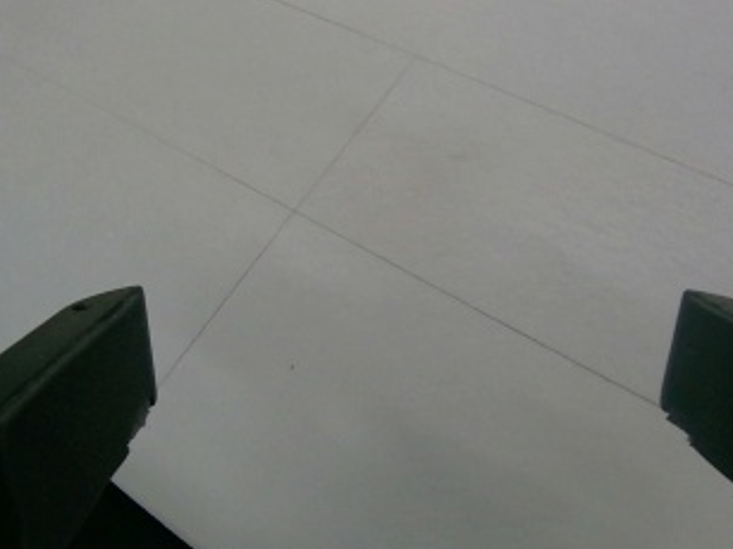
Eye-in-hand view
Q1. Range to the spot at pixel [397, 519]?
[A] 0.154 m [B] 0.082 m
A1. [A] 0.154 m

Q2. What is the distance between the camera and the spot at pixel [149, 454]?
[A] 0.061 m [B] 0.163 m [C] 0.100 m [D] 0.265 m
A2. [B] 0.163 m

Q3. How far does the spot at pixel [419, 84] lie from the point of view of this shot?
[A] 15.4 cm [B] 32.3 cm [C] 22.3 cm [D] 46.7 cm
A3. [C] 22.3 cm

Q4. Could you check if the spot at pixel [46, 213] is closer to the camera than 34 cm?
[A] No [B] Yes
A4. [B] Yes

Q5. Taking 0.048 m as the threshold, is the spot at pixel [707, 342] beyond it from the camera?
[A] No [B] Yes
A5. [B] Yes

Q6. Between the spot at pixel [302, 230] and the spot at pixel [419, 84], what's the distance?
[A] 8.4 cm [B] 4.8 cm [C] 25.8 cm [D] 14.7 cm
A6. [A] 8.4 cm

